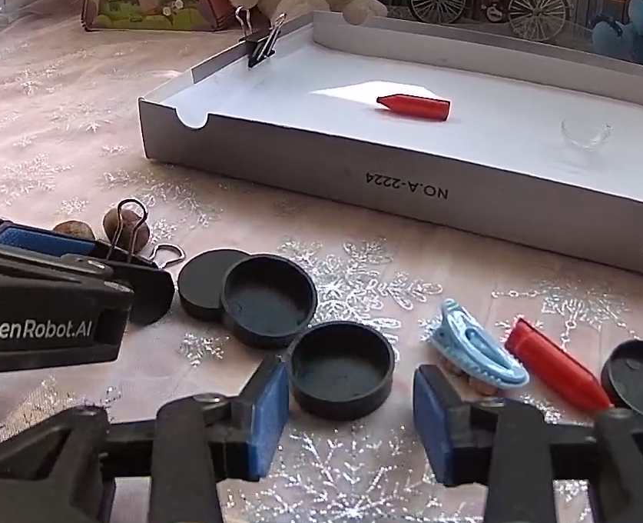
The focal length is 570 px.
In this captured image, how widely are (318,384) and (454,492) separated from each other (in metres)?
0.05

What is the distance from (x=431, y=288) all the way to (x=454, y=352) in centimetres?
4.3

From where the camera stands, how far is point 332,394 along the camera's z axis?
0.560 ft

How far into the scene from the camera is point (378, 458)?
0.16 metres

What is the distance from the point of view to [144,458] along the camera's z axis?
8.7 centimetres

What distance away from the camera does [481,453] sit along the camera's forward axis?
9.2 centimetres

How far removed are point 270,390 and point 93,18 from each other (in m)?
0.60

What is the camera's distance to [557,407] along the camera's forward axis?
0.555 ft

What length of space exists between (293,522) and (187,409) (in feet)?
0.23

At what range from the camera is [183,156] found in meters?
0.29

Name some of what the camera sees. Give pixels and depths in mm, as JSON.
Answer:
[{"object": "black cap", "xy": [342, 369], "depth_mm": 177}]

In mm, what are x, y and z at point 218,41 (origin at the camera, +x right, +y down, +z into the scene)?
(-93, -193, 477)

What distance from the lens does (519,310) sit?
208 mm

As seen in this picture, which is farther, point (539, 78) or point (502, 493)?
point (539, 78)

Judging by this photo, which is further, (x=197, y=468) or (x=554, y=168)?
(x=554, y=168)

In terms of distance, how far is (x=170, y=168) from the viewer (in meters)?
0.29

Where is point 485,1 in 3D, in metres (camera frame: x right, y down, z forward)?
(0.175, -0.280, 0.557)

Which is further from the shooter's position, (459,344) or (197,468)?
(459,344)
